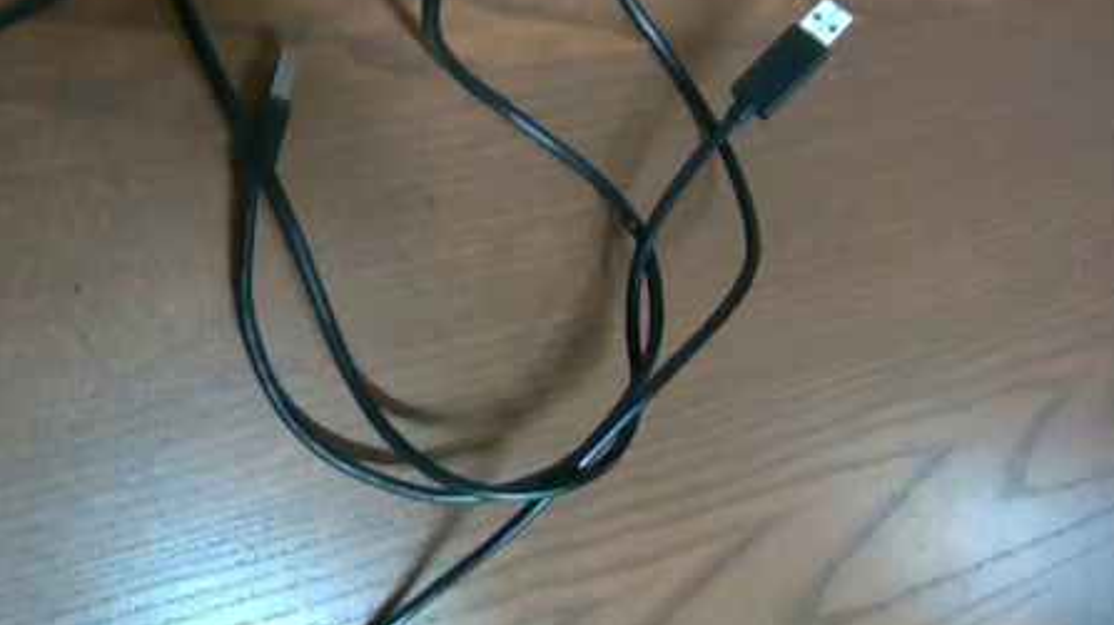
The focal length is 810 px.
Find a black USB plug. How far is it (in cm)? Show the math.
Position in the image: (786, 63)
Endpoints: (738, 115), (841, 6)
Apparent span = sqrt((841 - 738)^2 + (115 - 6)^2) = 150 px
Real span ≈ 4.7 cm
Depth = focal length * real span / apparent span = 810 * 4.7 / 150 = 25.4 cm
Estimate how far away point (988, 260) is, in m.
0.356
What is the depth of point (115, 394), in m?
0.211
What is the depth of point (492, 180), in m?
0.250
